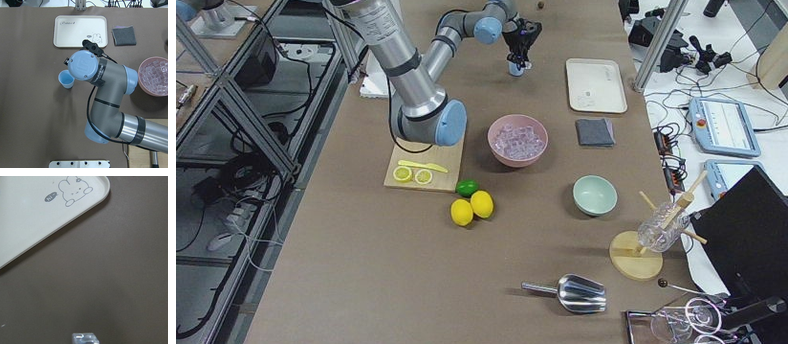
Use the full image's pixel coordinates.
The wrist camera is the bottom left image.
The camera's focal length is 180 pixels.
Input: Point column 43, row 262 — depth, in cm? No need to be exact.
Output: Somewhere near 32cm.
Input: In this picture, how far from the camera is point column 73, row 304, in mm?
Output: About 290mm from the camera.
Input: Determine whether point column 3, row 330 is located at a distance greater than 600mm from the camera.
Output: no
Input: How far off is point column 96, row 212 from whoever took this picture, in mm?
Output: Around 331mm.
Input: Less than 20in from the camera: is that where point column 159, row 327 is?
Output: yes
